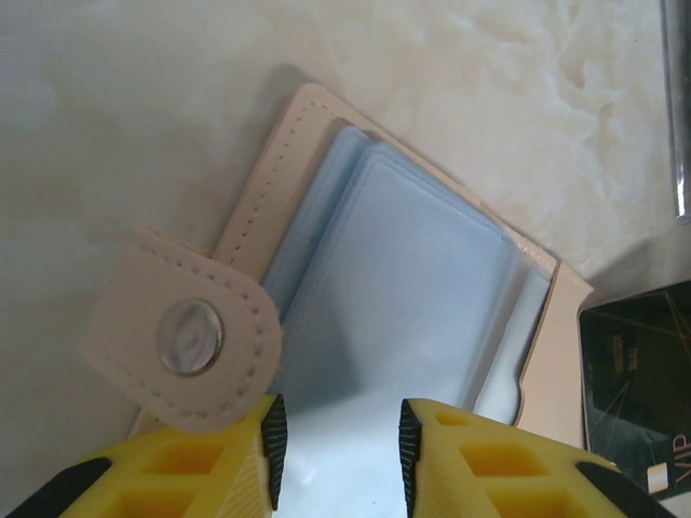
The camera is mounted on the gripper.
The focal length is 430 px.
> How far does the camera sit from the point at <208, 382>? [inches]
3.3 in.
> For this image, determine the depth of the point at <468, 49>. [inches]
4.5 in.
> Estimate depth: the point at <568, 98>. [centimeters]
13.5 cm.
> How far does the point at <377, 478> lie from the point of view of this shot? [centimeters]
12.0 cm.
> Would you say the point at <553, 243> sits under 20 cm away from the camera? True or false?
True.
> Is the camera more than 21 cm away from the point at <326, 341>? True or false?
False.
